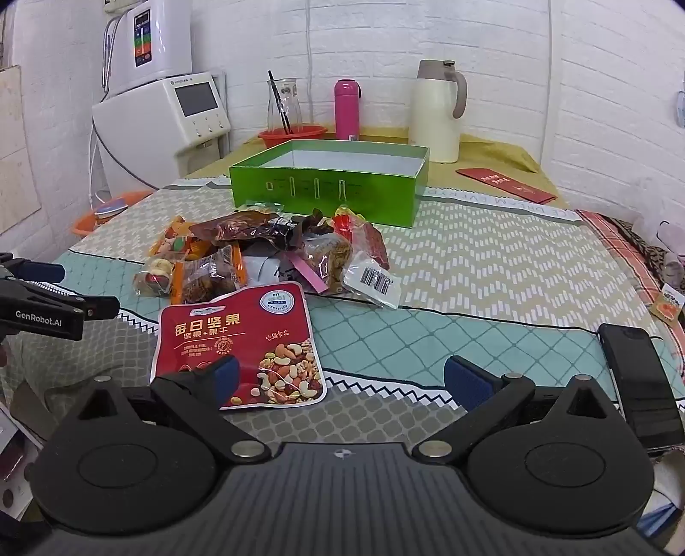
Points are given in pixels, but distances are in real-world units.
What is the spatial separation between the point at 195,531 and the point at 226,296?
0.802 ft

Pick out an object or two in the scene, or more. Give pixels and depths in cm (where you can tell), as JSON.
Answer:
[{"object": "phone", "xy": [642, 385]}, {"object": "red nut pouch", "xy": [240, 342], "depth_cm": 21.8}]

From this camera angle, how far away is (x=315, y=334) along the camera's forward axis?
250 millimetres

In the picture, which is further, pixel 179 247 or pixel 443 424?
pixel 179 247

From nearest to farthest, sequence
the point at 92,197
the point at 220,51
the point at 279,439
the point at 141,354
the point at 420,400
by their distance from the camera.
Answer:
the point at 279,439 < the point at 420,400 < the point at 141,354 < the point at 220,51 < the point at 92,197

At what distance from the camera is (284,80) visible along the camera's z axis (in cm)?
68.0

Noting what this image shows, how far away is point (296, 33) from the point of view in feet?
2.305

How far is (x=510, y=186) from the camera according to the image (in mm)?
565

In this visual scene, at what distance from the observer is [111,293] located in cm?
30.0

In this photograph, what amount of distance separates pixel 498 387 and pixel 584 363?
19.6 cm

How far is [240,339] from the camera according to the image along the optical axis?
0.723 ft

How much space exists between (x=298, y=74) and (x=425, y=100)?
387mm

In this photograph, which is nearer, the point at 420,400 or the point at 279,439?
the point at 279,439

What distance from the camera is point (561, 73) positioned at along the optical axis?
565mm

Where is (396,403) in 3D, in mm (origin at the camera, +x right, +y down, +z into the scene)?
(34, 82, 194)

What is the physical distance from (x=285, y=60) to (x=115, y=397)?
0.963 meters

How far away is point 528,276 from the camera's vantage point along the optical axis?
0.306 m

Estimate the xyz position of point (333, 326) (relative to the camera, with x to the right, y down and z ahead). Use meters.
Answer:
(-0.008, 0.040, 0.257)
